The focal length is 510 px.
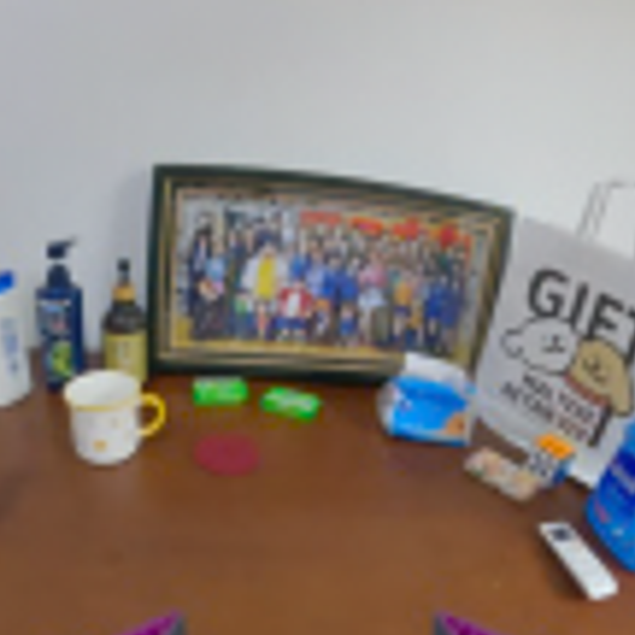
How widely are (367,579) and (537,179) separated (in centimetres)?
78.0

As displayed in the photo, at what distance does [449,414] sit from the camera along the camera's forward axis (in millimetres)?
748

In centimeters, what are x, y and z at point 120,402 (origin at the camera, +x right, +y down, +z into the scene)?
(-23.3, 9.3, 57.2)

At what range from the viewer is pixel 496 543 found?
54.2cm

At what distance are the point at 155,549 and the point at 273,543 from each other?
0.13 meters

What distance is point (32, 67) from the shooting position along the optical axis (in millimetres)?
698

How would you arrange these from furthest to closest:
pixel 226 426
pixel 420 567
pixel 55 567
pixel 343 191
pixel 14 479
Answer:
pixel 343 191, pixel 226 426, pixel 14 479, pixel 420 567, pixel 55 567

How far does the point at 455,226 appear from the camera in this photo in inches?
33.63

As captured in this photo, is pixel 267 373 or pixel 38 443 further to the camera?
pixel 267 373

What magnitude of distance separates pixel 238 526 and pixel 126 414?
0.636 ft

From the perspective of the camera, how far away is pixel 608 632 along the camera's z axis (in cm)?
41.5

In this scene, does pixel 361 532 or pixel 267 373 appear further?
pixel 267 373

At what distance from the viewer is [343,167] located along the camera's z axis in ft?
2.79

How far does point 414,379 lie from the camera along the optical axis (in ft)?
2.41

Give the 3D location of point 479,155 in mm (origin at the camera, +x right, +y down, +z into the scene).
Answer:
(287, -304, 871)

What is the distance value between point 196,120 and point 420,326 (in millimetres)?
514

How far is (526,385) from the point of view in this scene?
0.75m

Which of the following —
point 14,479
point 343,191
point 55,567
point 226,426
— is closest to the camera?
point 55,567

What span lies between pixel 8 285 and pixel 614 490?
87.5 centimetres

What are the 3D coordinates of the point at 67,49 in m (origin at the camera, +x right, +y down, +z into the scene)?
(-0.408, -0.480, 0.702)

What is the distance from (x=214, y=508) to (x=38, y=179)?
0.63m

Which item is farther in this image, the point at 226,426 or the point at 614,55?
the point at 614,55

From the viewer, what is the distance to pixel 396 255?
0.85 meters
